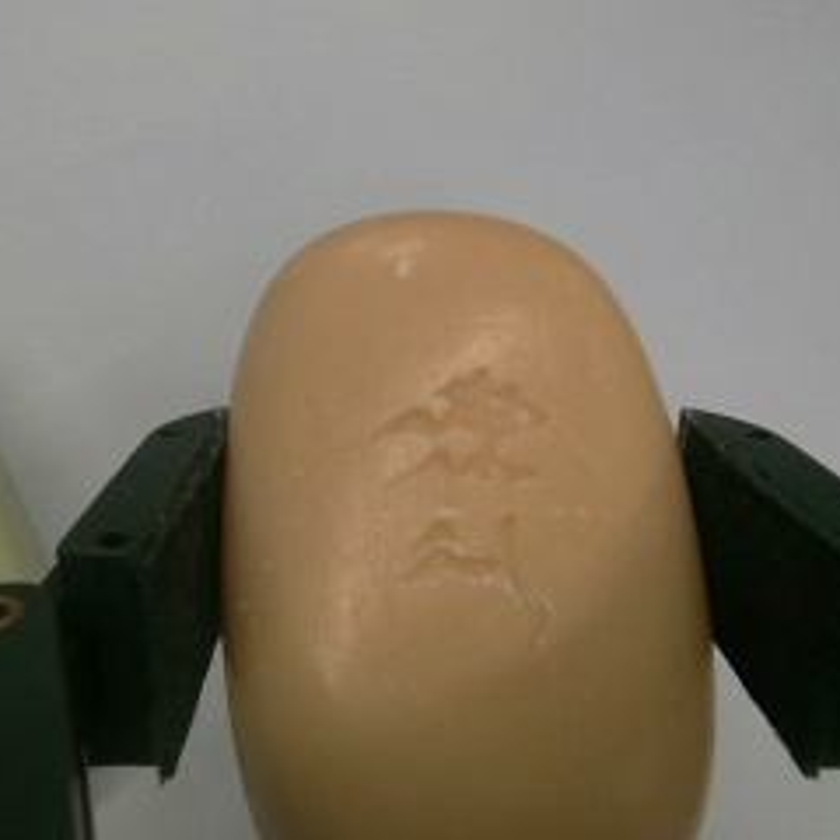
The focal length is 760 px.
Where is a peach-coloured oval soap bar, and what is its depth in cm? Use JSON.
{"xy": [470, 624], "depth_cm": 7.4}
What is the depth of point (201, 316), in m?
0.21
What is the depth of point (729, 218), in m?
0.24
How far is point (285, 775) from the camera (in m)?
0.07
